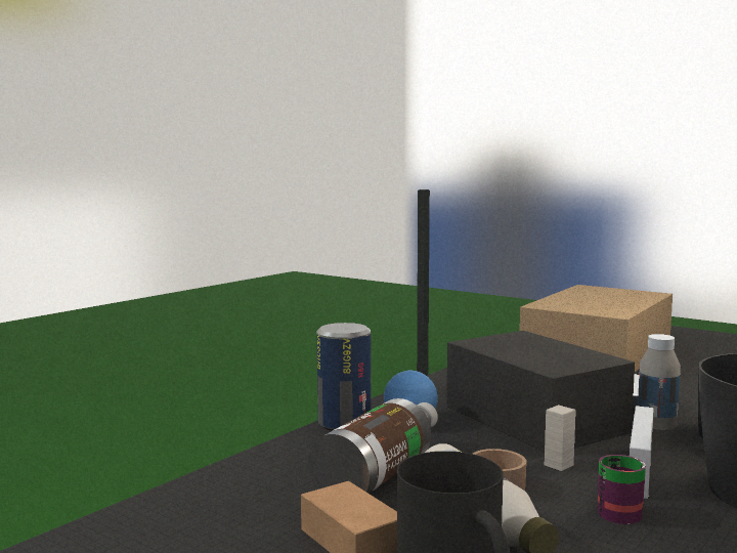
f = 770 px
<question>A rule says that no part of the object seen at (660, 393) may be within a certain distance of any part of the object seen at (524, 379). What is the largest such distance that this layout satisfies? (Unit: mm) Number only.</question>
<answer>31</answer>
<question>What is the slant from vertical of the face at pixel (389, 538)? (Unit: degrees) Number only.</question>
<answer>0</answer>
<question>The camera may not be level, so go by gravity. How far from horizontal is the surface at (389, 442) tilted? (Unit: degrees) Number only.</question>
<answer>60</answer>
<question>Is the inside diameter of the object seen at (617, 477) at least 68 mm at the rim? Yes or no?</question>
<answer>No</answer>
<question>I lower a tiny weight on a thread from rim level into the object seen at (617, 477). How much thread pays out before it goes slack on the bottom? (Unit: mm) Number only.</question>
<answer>44</answer>
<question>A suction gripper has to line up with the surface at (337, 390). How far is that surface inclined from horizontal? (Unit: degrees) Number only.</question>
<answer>90</answer>
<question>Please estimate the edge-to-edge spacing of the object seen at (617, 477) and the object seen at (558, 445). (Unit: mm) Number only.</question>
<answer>81</answer>
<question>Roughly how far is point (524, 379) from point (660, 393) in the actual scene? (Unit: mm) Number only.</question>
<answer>179</answer>
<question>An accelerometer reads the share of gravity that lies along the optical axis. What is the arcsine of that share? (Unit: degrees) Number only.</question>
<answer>9</answer>
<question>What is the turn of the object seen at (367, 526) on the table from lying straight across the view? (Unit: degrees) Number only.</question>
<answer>56</answer>
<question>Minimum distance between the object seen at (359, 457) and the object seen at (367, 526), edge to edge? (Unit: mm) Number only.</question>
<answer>15</answer>
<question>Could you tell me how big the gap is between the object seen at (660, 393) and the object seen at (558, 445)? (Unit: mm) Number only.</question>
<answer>167</answer>
